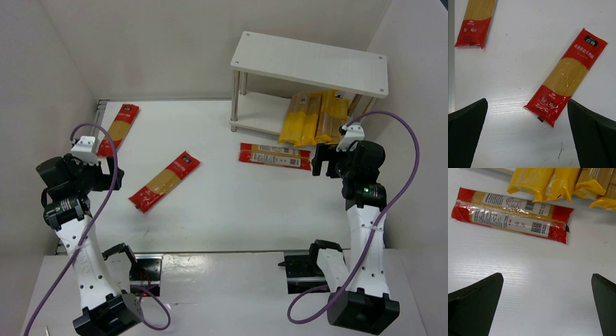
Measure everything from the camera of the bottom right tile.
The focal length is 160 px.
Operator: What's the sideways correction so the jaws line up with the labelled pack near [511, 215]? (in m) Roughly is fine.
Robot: left 0.09 m
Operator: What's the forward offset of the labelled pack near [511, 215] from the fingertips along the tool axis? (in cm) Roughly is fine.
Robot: 23 cm
